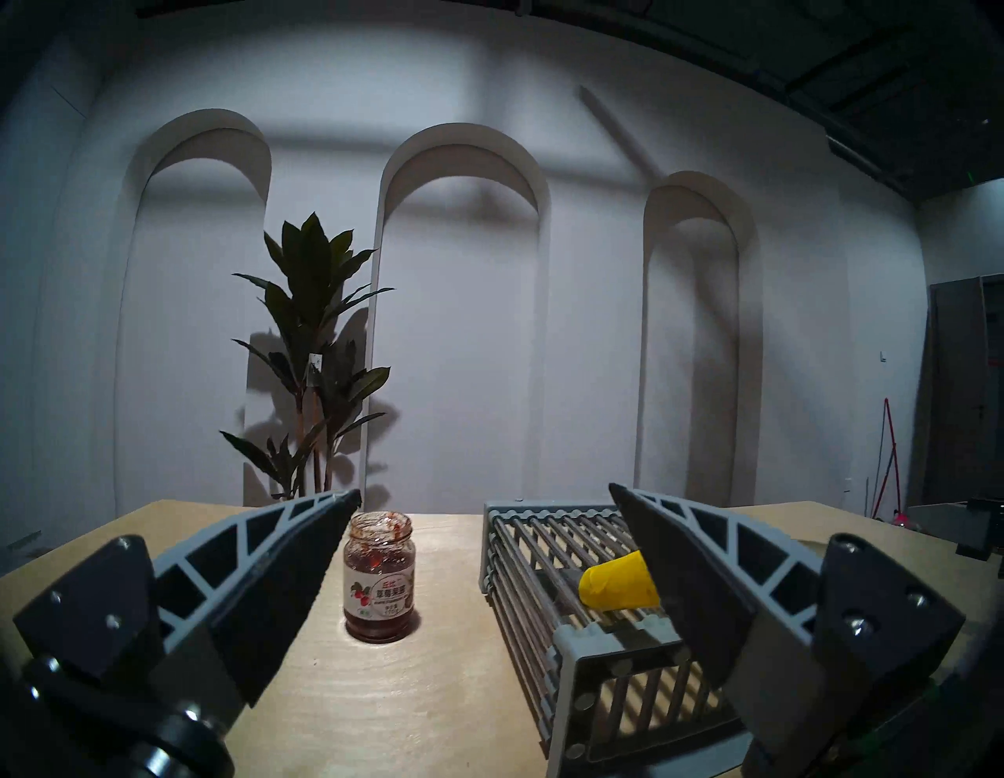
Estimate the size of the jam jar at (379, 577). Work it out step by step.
Real size: about 10.1 cm
Edges: (379, 511), (379, 642)
Size in pixels = 642 - 511 = 131 px
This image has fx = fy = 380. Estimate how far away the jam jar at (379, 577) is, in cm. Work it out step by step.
Depth = focal length * real size / size in pixels = 380 * 10.1 / 131 = 29.3 cm
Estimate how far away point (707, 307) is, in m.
2.16
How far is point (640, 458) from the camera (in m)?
2.07
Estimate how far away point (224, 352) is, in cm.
166.5
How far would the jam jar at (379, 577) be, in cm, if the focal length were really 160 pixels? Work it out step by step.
Depth = focal length * real size / size in pixels = 160 * 10.1 / 131 = 12.3 cm
